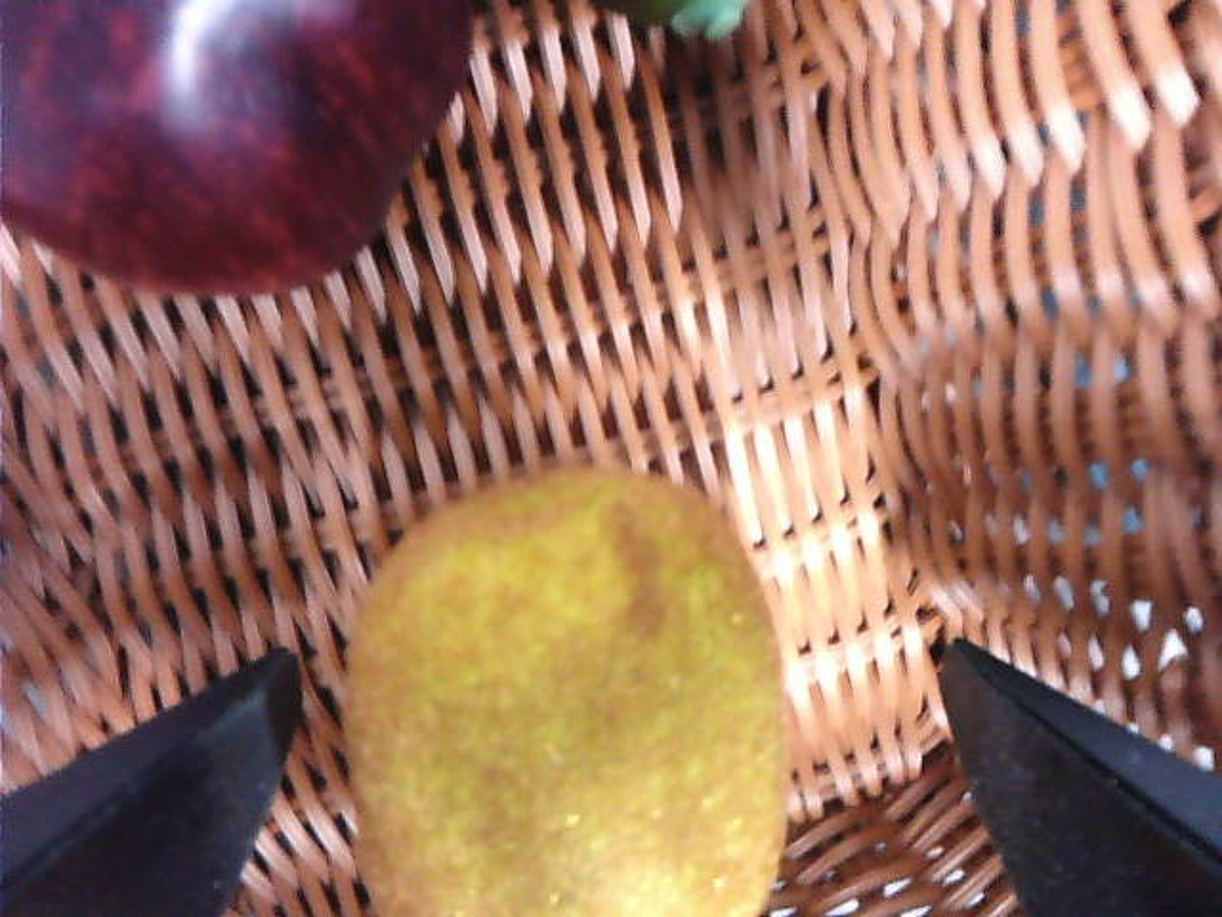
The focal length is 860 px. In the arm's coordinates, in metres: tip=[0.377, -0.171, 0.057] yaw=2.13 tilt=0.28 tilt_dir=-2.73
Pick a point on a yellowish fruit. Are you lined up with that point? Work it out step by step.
Yellowish fruit: at (569, 703)
Where the gripper would land: (632, 668)
Gap right in the image: about -0.008 m
Gap up in the image: about 0.005 m (measured parallel to the ground, though from here the point appears below the landing spot)
Image right, in the arm's axes = (cos(yaw), sin(yaw)) = (cos(2.13), sin(2.13)) = (-0.531, 0.848)
Image up, in the arm's axes = (-sin(yaw), cos(yaw)) = (-0.848, -0.531)
Move = gap right * image right + gap up * image up = -0.008 * (-0.531, 0.848) + 0.005 * (-0.848, -0.531) = (0.000, -0.009) m
Target = tip + move = (0.377, -0.171) + (0.000, -0.009) = (0.377, -0.180) m
Distance to move = sqrt(0.000^2 + (-0.009)^2) = 0.009 m
Lined up (within 0.02 m)? 0.009 < 0.02, so yes
